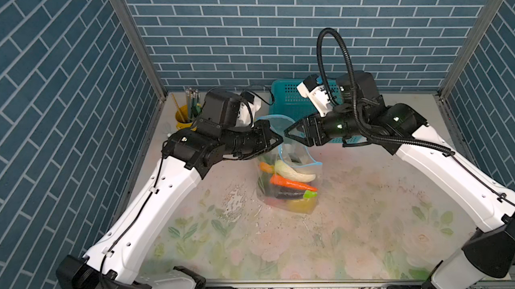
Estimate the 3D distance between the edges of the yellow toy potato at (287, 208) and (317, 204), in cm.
8.9
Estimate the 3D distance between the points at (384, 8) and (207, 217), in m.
0.878
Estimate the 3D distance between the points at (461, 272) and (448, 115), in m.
0.803
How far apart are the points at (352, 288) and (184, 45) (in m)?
0.966
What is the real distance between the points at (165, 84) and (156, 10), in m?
0.345
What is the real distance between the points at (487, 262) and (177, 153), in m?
0.525
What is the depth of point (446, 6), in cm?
97.9
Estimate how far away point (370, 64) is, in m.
1.154
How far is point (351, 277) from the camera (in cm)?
79.2
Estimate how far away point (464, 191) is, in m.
0.454
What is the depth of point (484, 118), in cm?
102.0
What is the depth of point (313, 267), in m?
0.815
